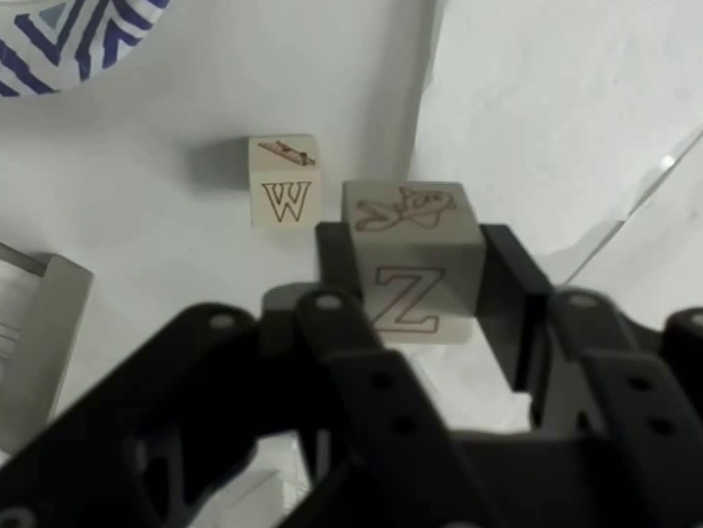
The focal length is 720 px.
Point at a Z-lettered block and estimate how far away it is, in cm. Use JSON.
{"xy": [411, 221], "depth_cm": 16.3}
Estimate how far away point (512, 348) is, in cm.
14.1
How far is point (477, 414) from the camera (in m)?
0.433
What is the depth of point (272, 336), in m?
0.125
